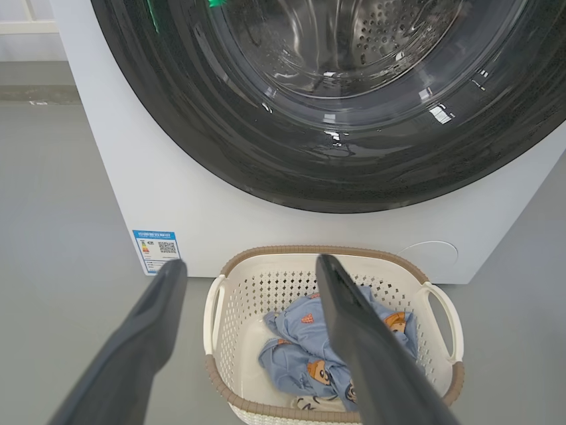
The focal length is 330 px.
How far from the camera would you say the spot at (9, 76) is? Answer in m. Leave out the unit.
0.951
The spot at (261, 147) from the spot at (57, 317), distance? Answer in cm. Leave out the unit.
43.1
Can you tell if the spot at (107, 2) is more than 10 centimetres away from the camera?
yes
